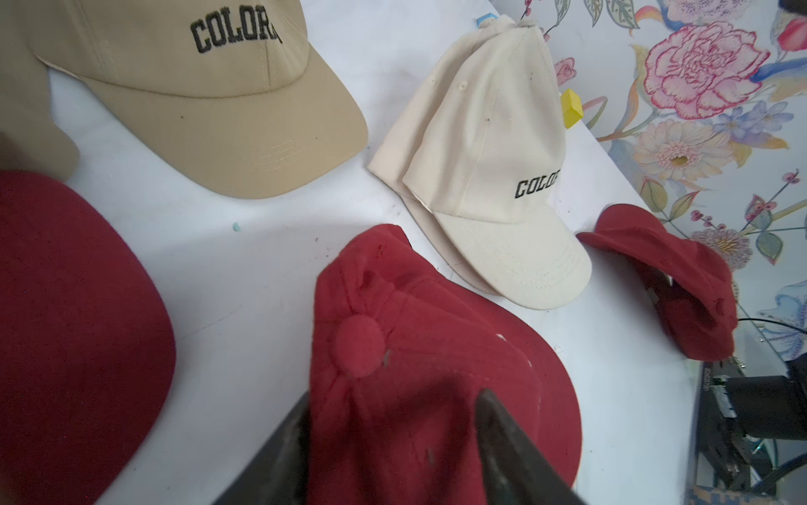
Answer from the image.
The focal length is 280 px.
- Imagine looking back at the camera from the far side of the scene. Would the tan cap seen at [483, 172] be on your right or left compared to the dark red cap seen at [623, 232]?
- right
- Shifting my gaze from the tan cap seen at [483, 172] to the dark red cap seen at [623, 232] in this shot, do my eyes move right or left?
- right
